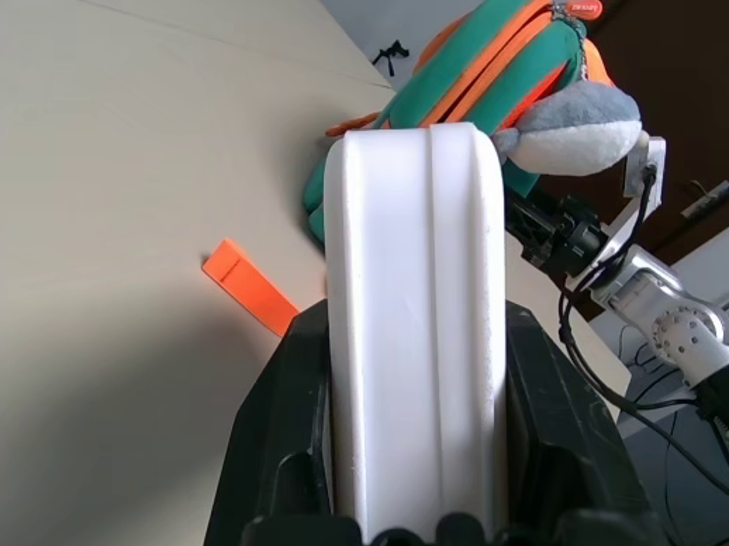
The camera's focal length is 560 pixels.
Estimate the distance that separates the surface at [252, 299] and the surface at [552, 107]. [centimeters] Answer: 23.9 cm
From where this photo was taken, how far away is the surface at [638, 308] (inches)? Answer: 18.1 in
